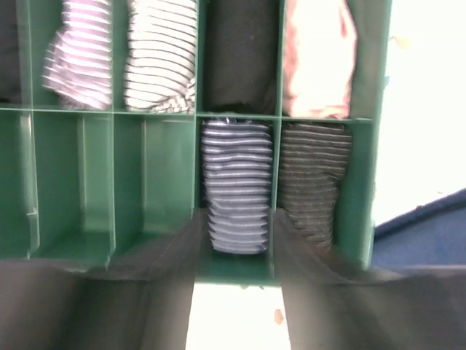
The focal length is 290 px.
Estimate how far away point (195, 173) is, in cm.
20.7
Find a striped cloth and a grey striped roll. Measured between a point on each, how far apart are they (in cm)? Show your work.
Striped cloth: pixel (162, 32), depth: about 20.2 cm
Grey striped roll: pixel (237, 149), depth: about 20.4 cm
Difference in the image plane: about 9.9 cm
Depth difference = 20.4 - 20.2 = 0.2 cm
Distance = sqrt(difference in the image plane^2 + depth difference^2) = sqrt(9.9^2 + 0.2^2) = 9.9 cm
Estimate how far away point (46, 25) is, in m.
0.209
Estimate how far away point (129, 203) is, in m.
0.235
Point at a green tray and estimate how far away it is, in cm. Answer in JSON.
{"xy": [96, 184], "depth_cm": 27.0}
